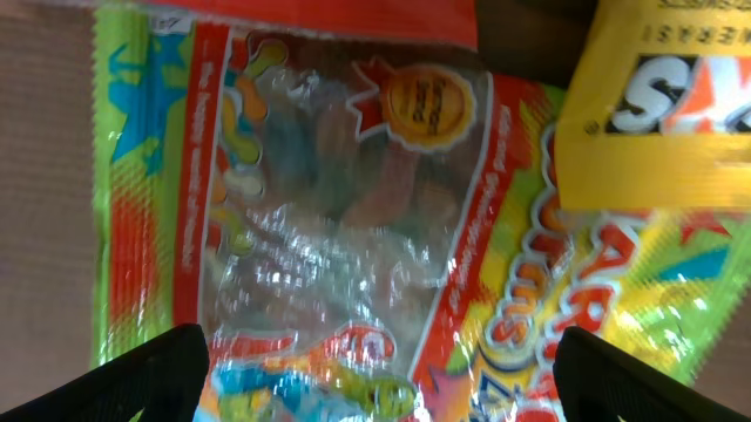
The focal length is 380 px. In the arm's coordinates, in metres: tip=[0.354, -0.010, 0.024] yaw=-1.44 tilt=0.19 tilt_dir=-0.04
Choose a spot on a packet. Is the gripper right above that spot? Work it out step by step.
Packet: pixel (384, 306)
Where the gripper would land: (372, 289)
Error right in the image ≈ 0.004 m
Error up in the image ≈ -0.007 m
Image right, in the arm's axes = (cos(yaw), sin(yaw)) = (cos(-1.44), sin(-1.44)) = (0.130, -0.991)
Image up, in the arm's axes = (-sin(yaw), cos(yaw)) = (0.991, 0.130)
Move = error right × image right + error up × image up = 0.004 × (0.130, -0.991) + (-0.007) × (0.991, 0.130) = (-0.006, -0.005) m
Target = tip + move = (0.354, -0.010) + (-0.006, -0.005) = (0.348, -0.015) m
Distance to move = √((-0.006)² + (-0.005)²) = 0.008 m
Lined up (within 0.02 m)? 0.008 < 0.02, so yes
